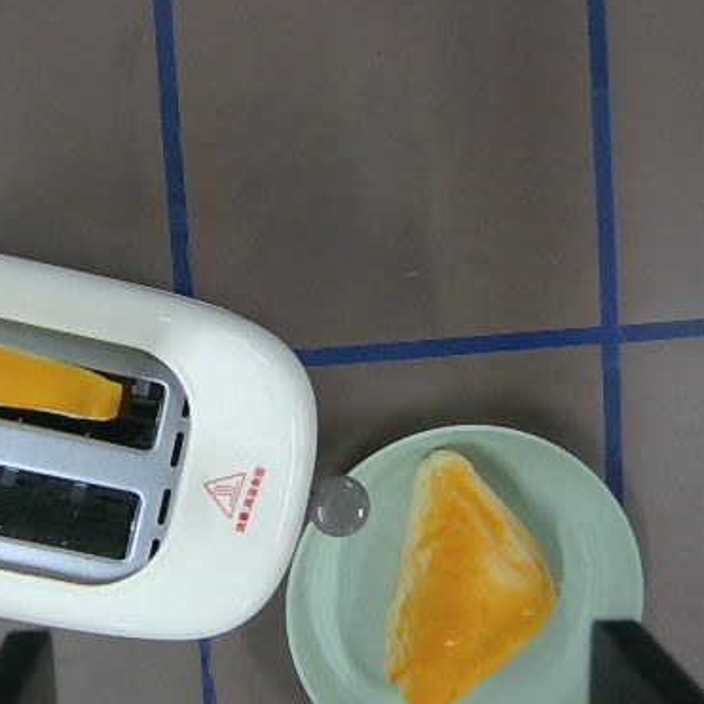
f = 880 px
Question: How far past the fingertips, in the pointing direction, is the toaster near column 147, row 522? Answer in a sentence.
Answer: The approach depth from the fingertips to the toaster near column 147, row 522 is about 6.6 in.

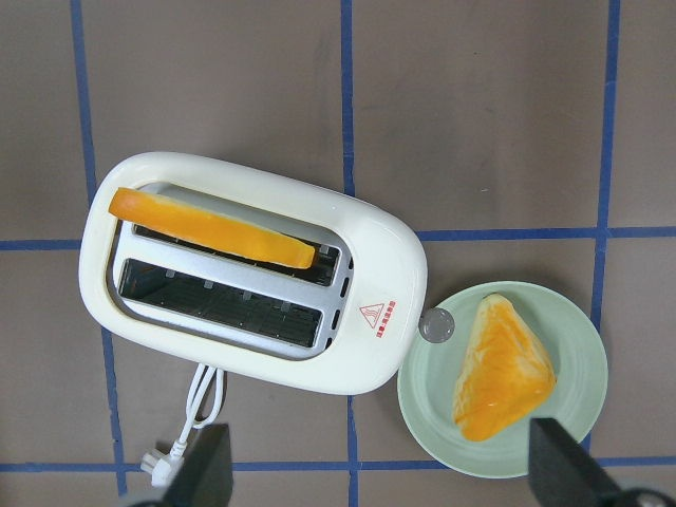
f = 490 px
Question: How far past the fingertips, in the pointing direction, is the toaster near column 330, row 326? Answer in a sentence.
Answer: The approach depth from the fingertips to the toaster near column 330, row 326 is about 6.2 in.

